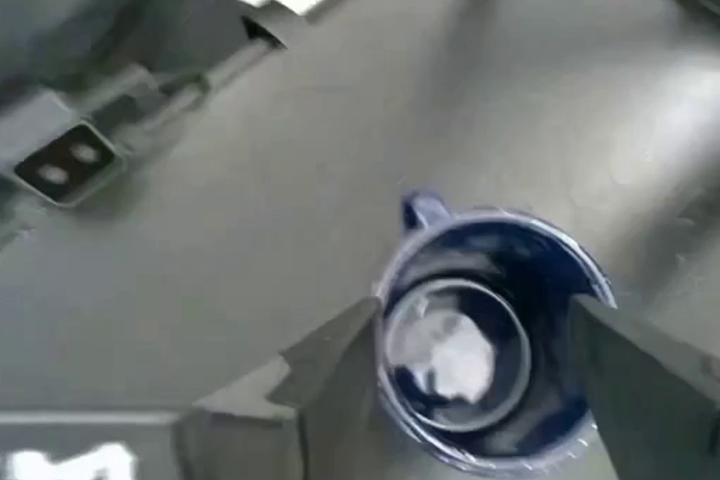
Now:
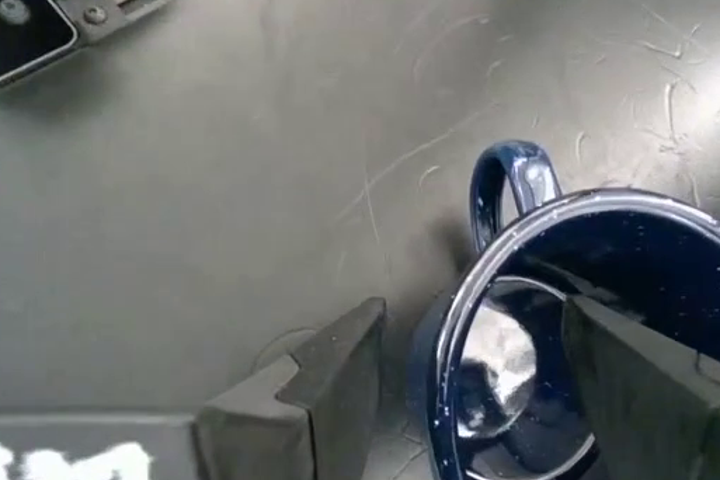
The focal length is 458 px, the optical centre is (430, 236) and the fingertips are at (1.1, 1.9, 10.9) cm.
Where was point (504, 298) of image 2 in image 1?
[453, 299]
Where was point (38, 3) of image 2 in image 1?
[99, 146]
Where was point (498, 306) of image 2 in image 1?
[451, 307]
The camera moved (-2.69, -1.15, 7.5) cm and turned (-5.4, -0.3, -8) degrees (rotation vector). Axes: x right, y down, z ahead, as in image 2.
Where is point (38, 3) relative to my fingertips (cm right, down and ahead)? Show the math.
In image 1: (99, 146)
Lens distortion: small
Without the rotation = (99, 146) rotated by (5.4, 0.3, 8) degrees = (113, 54)
Shift in x = 113 - 38 = 75 px
Pixels from centre = 113 - 430 = -317 px
Depth = (focal length × move right - pixels from centre × move ahead) / shift = (458 × (-2.69) - (-317) × 7.5) / 75 = (-1232.02 - (-2377.5)) / 75 = 1145.48 / 75 = 15.3 cm
Right of the camera ≈ -13.2 cm
Down from the camera ≈ -7.9 cm
From the fingertips = (right, down, depth) - fingertips = (-13.2, -7.9, 15.3) - (1.1, 1.9, 10.9) = (-14.3, -9.8, 4.4) cm
Would the fingertips close on that exact spot? no
